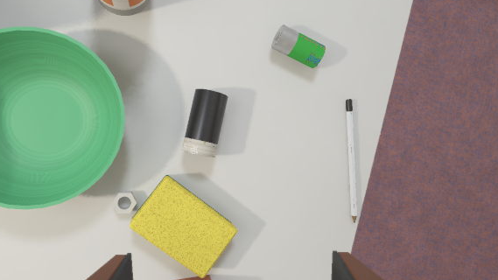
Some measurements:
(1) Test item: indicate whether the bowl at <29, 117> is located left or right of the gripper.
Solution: left
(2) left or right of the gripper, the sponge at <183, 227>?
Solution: left
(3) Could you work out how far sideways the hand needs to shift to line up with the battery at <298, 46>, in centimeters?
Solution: right by 7.0
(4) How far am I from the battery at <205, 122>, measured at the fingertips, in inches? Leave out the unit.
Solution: 7.4
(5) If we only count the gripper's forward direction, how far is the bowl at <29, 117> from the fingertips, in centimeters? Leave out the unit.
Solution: 18.1
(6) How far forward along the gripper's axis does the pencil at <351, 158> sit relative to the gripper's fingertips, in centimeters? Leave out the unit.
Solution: 23.9
